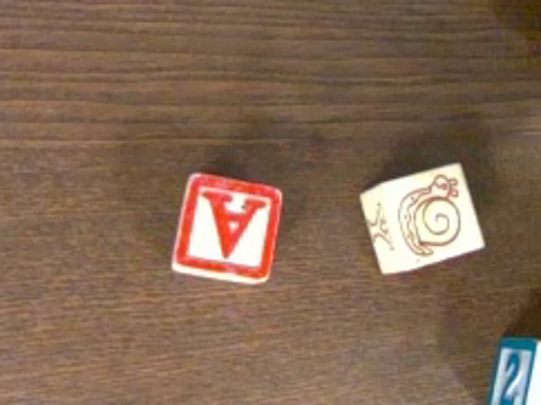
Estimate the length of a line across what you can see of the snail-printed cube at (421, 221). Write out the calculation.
True size ≈ 3.0 cm
Edge pixels: (409, 177), (433, 263)
Size in pixels = √((433 − 409)² + (263 − 177)²) = 89 px
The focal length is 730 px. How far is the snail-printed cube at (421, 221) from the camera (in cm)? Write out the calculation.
Distance = focal length × true size / size in pixels = 730 × 3.0 / 89 = 24.6 cm
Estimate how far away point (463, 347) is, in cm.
27.3
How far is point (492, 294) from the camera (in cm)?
27.9
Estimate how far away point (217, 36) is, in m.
0.268
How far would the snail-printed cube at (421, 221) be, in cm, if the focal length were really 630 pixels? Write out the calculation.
Distance = focal length × true size / size in pixels = 630 × 3.0 / 89 = 21.2 cm
